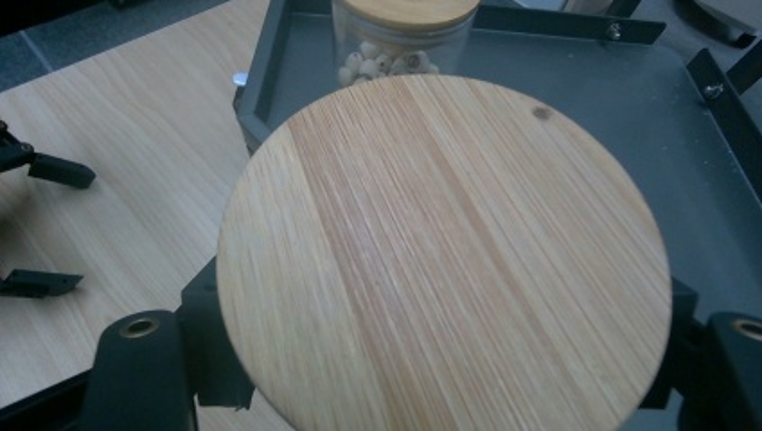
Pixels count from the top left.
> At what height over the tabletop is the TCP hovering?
To bring its tips level with the tabletop, the hand must descend 18 centimetres.
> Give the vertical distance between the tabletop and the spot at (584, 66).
The spot at (584, 66) is 11 centimetres above the tabletop.
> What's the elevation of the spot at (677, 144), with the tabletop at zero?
Relative to the tabletop, the height of the spot at (677, 144) is 11 centimetres.
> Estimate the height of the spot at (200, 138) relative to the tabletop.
The spot at (200, 138) is 0 centimetres above the tabletop.
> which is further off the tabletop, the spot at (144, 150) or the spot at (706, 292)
Of the spot at (144, 150) and the spot at (706, 292), the spot at (706, 292) is higher.
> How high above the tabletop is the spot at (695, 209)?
The spot at (695, 209) is 11 centimetres above the tabletop.
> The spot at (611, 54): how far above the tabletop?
Relative to the tabletop, the height of the spot at (611, 54) is 11 centimetres.
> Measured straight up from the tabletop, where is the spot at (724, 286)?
Relative to the tabletop, the height of the spot at (724, 286) is 11 centimetres.
